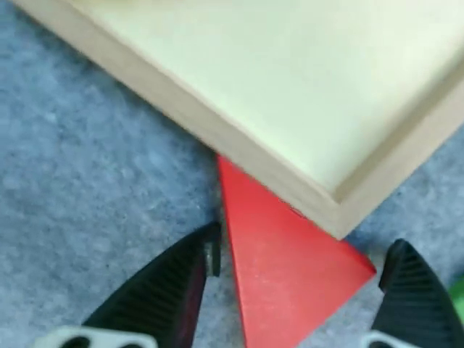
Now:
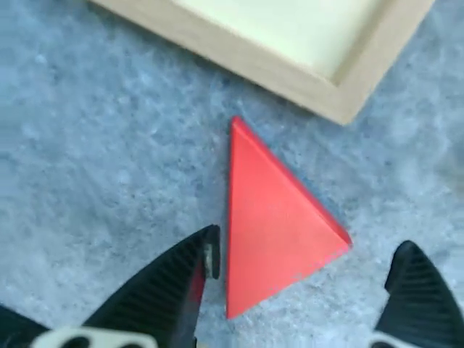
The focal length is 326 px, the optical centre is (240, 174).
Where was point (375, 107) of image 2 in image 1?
[366, 223]
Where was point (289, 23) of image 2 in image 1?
[305, 141]
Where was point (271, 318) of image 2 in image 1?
out of view
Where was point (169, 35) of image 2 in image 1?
[191, 130]
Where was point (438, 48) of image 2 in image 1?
[427, 183]
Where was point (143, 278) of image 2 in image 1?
on the gripper
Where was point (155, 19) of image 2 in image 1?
[181, 114]
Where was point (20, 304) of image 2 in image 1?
out of view
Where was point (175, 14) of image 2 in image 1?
[202, 112]
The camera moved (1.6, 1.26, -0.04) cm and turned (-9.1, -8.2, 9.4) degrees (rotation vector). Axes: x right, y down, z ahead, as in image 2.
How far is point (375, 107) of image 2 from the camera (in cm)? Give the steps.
In image 1: (366, 223)
Lens distortion: small
Without the rotation = (366, 223) rotated by (9.1, 8.2, -9.4) degrees = (425, 146)
Parallax in x = 425 - 375 = 50 px
Pixels from centre = 425 - 240 = 185 px
Depth = (focal length · move right - pixels from centre · move ahead) / parallax = (326 · 1.6 - 185 · (-0.04)) / 50 = (521.6 - (-7.4)) / 50 = 529 / 50 = 10.6 cm
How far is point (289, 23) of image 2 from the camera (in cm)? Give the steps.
In image 1: (305, 141)
Lens distortion: small
Without the rotation = (305, 141) rotated by (9.1, 8.2, -9.4) degrees = (347, 70)
Parallax in x = 347 - 289 = 58 px
Pixels from centre = 347 - 240 = 107 px
Depth = (focal length · move right - pixels from centre · move ahead) / parallax = (326 · 1.6 - 107 · (-0.04)) / 58 = (521.6 - (-4.28)) / 58 = 525.88 / 58 = 9.1 cm
